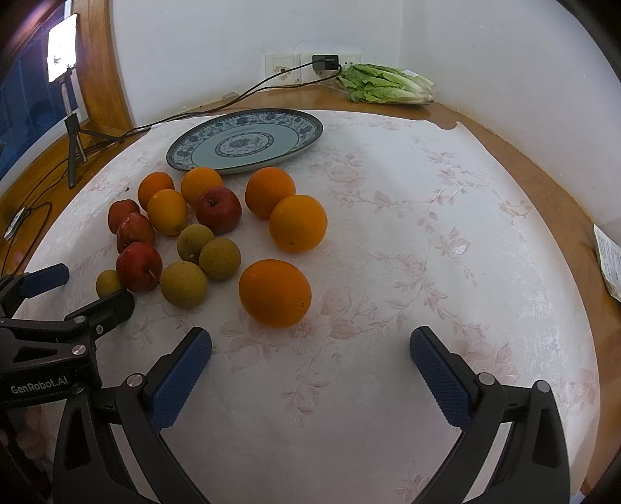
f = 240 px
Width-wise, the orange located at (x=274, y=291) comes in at 0.034 m.
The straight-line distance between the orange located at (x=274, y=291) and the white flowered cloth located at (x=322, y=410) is 0.059 m.
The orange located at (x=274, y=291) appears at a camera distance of 0.101 m.
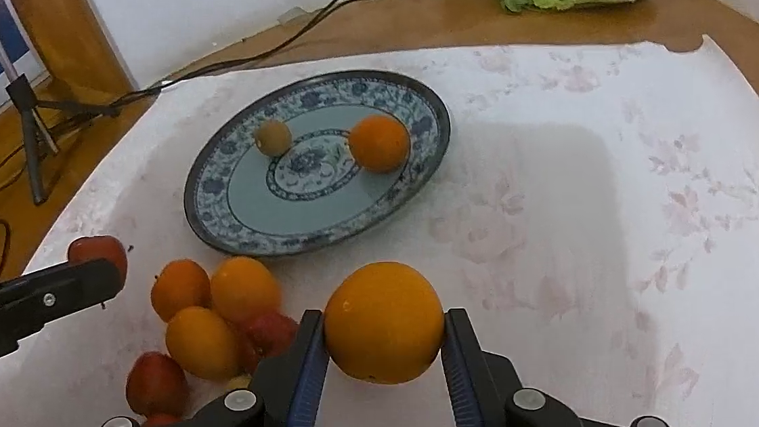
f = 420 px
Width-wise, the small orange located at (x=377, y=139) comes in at 0.035 m.
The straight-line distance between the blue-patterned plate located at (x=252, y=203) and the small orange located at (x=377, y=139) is 0.088 m.
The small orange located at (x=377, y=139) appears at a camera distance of 0.229 m.
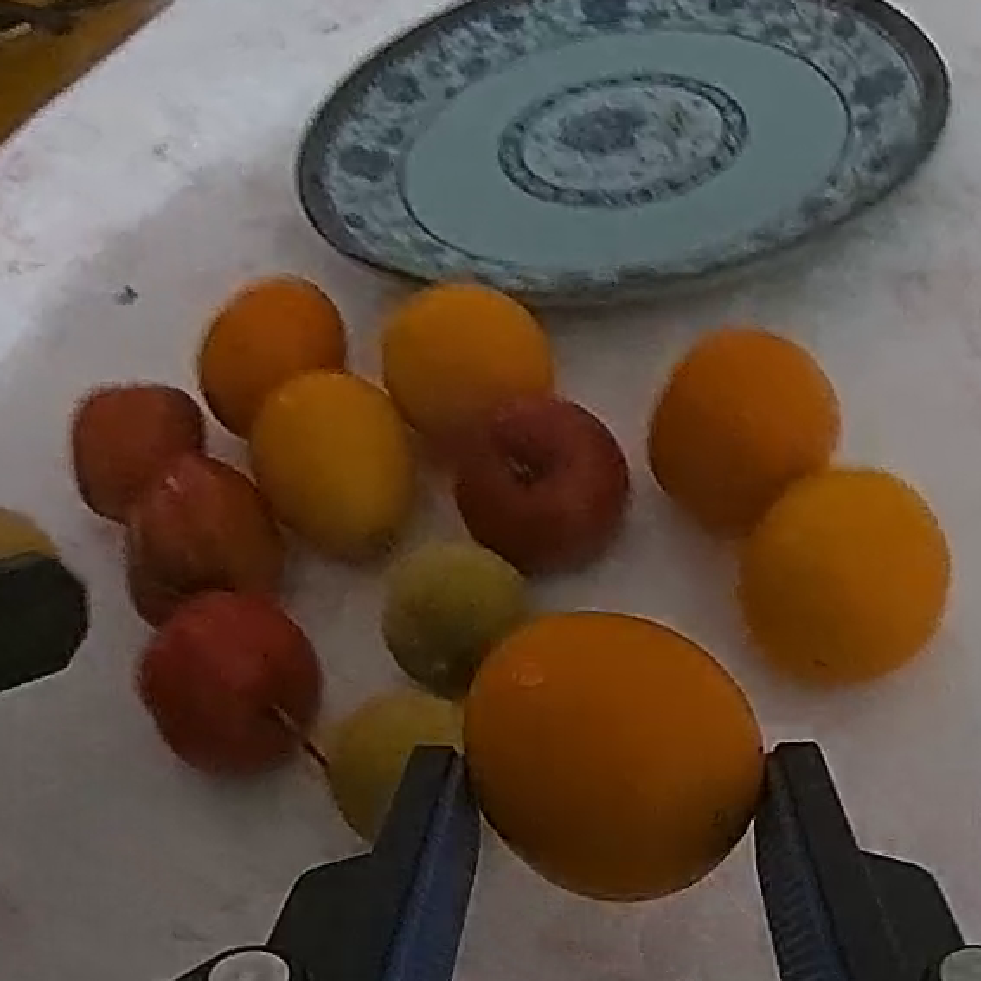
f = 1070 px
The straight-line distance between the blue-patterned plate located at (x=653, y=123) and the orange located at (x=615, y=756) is 0.219 m.
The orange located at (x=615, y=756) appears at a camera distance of 0.107 m.
